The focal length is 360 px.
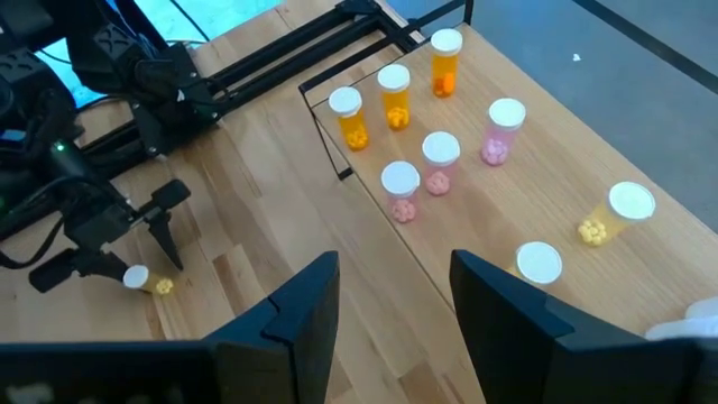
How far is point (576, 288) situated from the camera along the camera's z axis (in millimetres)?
270

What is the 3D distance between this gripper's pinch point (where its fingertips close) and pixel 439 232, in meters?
0.20

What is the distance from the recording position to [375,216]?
1.575 feet

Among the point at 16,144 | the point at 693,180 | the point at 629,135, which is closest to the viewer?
the point at 16,144

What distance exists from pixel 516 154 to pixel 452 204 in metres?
0.08

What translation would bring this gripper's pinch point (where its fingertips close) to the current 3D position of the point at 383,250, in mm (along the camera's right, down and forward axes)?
(11, 43, 350)

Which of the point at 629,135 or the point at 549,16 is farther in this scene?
the point at 549,16

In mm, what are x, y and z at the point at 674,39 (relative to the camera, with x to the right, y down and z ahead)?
(1340, -705, 1567)

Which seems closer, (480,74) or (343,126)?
(343,126)

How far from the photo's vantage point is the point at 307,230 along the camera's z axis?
48.4 cm

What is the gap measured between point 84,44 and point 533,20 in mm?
1858

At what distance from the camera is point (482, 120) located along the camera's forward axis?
345 millimetres

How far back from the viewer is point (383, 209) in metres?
0.32

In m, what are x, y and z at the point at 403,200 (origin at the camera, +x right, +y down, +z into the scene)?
(0.032, -0.002, 0.310)

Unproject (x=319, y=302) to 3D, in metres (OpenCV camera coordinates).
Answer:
(-0.010, 0.021, 0.075)

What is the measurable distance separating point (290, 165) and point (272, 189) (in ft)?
0.14

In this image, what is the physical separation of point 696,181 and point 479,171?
4.811 feet

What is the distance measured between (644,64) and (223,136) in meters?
1.78

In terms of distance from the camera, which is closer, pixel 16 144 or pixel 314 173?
pixel 16 144

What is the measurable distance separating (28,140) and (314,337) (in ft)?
1.38

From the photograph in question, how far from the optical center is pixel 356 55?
35.6cm

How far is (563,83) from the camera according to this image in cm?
155.5

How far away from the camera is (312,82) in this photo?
0.35m

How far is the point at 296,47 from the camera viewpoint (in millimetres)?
625

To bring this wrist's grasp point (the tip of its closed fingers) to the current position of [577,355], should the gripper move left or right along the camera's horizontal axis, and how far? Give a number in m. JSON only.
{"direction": "right", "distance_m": 0.020}

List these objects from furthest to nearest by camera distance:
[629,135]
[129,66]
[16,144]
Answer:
[629,135], [129,66], [16,144]

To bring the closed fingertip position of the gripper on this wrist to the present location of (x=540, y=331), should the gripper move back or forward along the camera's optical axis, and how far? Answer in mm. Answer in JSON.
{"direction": "back", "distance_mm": 48}
